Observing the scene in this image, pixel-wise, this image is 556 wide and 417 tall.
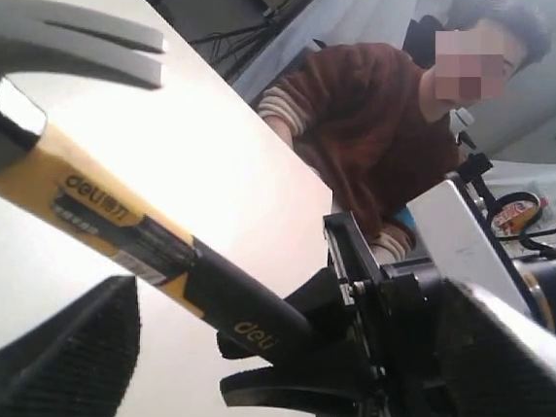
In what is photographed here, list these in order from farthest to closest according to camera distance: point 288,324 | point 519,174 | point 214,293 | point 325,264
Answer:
point 519,174, point 325,264, point 288,324, point 214,293

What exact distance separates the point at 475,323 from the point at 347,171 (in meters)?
1.022

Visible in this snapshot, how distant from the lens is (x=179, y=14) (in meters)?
2.769

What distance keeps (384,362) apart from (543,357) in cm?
13.0

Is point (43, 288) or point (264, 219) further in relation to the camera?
point (264, 219)

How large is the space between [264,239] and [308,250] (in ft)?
0.314

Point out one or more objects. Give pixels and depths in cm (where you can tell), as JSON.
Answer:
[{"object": "hammer", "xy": [107, 215], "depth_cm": 15.5}, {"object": "brown sweater", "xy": [368, 127]}]

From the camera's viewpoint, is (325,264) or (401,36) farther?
(401,36)

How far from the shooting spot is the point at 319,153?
1.089 meters

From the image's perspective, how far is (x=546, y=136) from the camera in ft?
15.231

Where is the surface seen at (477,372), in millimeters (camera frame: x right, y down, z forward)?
(41, 34, 101)

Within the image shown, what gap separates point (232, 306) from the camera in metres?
0.191

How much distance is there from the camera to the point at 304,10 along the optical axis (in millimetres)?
2112

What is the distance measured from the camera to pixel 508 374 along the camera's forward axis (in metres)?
0.089

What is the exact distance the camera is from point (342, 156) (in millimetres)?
1103

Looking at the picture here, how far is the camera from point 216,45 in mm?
2518

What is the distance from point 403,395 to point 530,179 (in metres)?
2.434

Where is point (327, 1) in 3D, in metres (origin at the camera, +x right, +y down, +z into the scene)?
(0.215, -0.905, 2.052)
